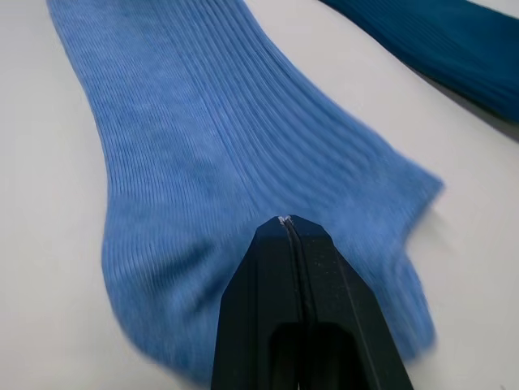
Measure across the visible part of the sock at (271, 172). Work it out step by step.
Physical size: about 9.8 cm
Edge pixels: (108, 194), (401, 156)
Apparent size = sqrt((401 - 108)^2 + (194 - 156)^2) = 295 px
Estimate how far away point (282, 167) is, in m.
0.112
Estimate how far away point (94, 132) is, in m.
0.115
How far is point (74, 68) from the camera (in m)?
0.128
